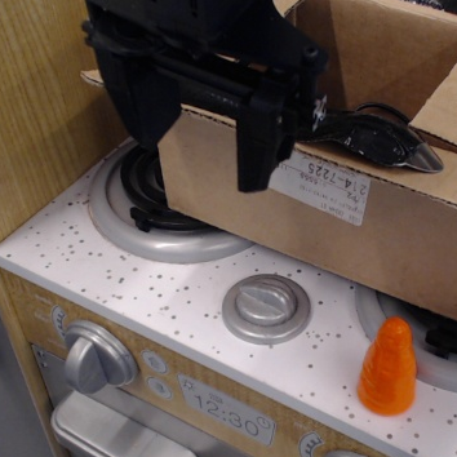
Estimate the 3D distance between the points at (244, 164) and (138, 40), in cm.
6.1
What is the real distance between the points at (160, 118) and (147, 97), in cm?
1.7
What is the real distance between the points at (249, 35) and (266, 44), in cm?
0.7
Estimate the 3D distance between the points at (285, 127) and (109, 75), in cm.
7.3
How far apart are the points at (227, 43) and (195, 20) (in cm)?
1.5
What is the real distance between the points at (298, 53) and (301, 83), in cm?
1.0
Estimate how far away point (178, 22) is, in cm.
26.4
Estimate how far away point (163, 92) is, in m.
0.328
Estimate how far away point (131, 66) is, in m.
0.296
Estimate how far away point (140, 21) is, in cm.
27.6
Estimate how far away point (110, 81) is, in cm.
30.4
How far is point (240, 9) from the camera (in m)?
0.274
